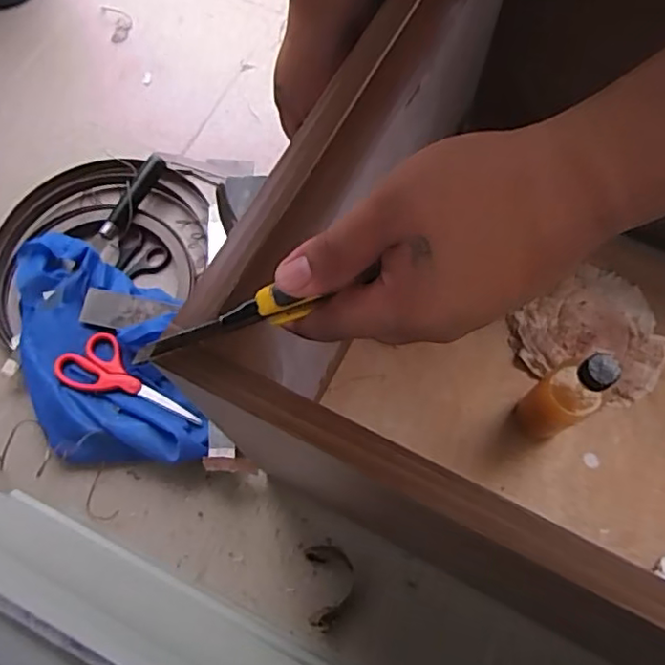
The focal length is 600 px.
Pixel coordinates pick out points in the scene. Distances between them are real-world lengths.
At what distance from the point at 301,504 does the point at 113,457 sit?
0.711 ft

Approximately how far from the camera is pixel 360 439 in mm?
268

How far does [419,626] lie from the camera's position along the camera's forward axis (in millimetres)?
617

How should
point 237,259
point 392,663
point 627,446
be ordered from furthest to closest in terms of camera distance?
point 627,446 → point 392,663 → point 237,259

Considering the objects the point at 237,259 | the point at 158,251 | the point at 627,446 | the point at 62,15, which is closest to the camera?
the point at 237,259

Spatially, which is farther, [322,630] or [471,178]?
[322,630]

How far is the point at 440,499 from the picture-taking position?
256mm

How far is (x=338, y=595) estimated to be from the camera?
2.048ft

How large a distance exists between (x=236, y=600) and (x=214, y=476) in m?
0.132

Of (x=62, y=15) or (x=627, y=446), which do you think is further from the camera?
(x=62, y=15)

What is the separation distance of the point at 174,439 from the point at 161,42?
24.00 inches

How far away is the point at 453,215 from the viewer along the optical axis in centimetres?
22.1

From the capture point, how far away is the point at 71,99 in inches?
33.87

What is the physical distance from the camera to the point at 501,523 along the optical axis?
25.4 centimetres

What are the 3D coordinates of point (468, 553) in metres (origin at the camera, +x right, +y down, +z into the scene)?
(0.150, 0.244, 0.657)

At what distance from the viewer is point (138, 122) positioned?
33.38 inches

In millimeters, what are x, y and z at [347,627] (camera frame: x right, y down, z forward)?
(15, 302, 611)

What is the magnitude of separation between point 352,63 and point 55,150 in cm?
62.9

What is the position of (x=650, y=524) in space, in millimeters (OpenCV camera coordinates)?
(342, 207, 642)

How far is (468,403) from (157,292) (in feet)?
1.286

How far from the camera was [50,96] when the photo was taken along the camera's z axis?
864 millimetres

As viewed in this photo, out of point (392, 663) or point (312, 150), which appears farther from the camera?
point (392, 663)

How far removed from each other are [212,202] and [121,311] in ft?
0.591
